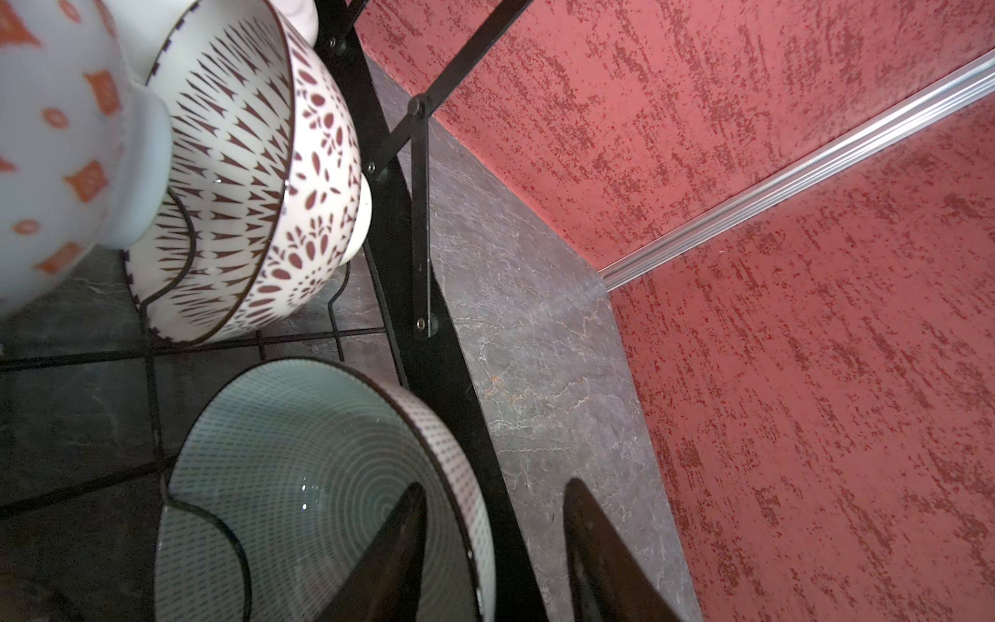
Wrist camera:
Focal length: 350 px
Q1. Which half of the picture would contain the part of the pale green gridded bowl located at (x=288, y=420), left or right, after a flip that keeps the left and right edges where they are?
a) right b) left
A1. b

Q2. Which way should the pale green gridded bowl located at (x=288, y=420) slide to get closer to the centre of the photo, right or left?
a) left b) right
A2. b

